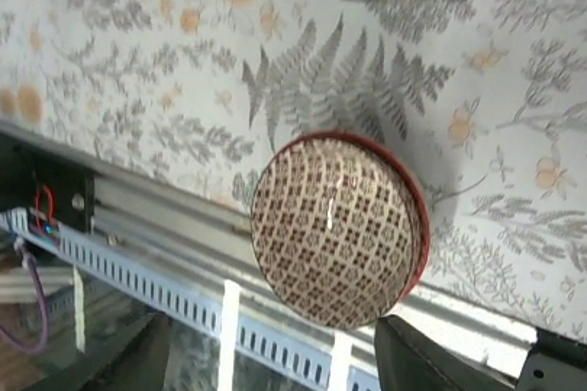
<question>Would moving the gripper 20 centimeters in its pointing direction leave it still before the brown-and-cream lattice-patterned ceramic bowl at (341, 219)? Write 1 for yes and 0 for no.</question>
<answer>0</answer>
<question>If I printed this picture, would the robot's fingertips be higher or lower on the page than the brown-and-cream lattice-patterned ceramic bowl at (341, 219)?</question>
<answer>lower</answer>
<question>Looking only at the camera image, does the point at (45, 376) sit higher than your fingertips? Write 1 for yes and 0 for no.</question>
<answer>0</answer>
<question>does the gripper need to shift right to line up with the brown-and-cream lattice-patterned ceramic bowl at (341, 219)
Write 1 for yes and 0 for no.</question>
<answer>1</answer>
